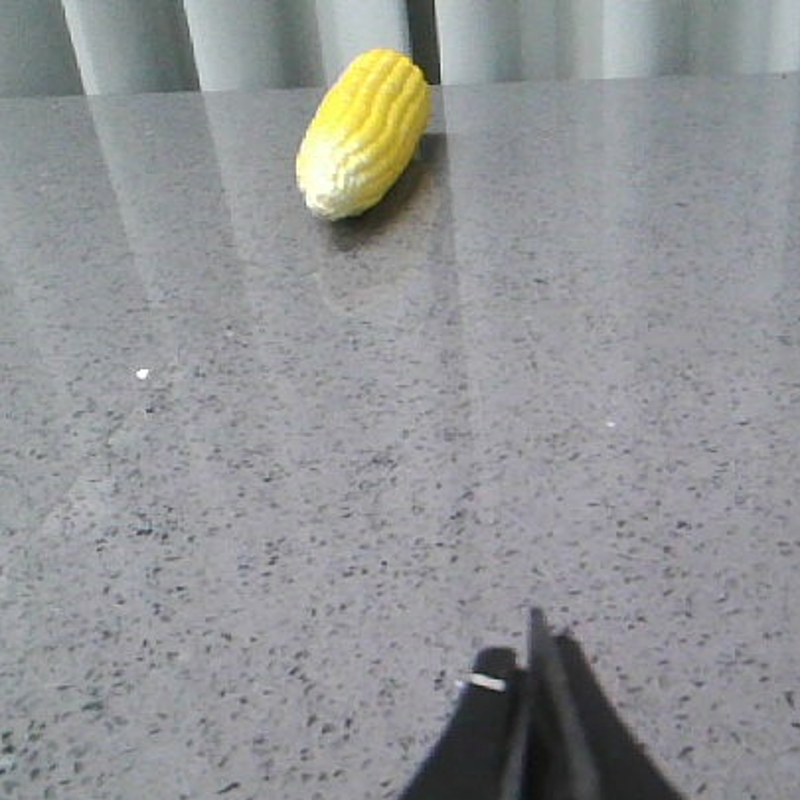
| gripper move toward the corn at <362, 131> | 7.4 centimeters to the left; 5.2 centimeters up; 36.2 centimeters forward |
